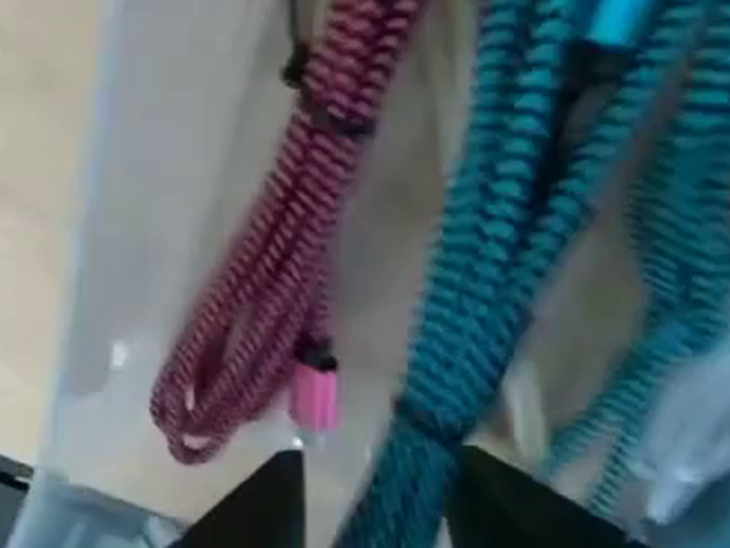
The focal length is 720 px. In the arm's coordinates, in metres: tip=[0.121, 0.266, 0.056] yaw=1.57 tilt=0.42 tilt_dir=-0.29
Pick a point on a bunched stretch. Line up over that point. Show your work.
Bunched stretch: at (410, 448)
Going straight down, the gripper lands at: (373, 476)
Error right in the image ≈ 0.004 m
Error up in the image ≈ 0.005 m
Image right, in the arm's axes = (cos(yaw), sin(yaw)) = (cos(1.57), sin(1.57)) = (0.001, 1.000)
Image up, in the arm's axes = (-sin(yaw), cos(yaw)) = (-1.000, 0.001)
Move = error right × image right + error up × image up = 0.004 × (0.001, 1.000) + 0.005 × (-1.000, 0.001) = (-0.005, 0.004) m
Target = tip + move = (0.121, 0.266) + (-0.005, 0.004) = (0.116, 0.270) m
Distance to move = √((-0.005)² + 0.004²) = 0.006 m
Already lined up (within 0.02 m)? 0.006 < 0.02, so yes
